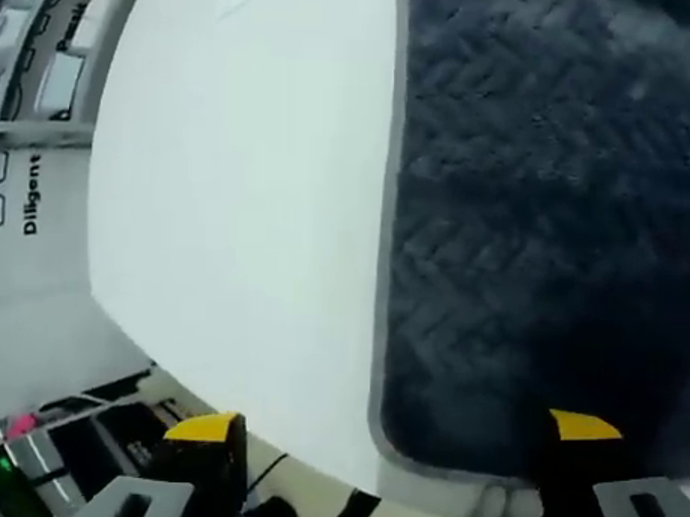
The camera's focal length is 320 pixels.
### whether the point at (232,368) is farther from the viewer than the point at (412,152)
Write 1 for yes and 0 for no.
1

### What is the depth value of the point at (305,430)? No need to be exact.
Its depth is about 25 centimetres.

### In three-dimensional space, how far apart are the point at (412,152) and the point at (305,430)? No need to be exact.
approx 24 centimetres

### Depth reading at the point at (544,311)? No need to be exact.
The camera is 14 centimetres from the point at (544,311).

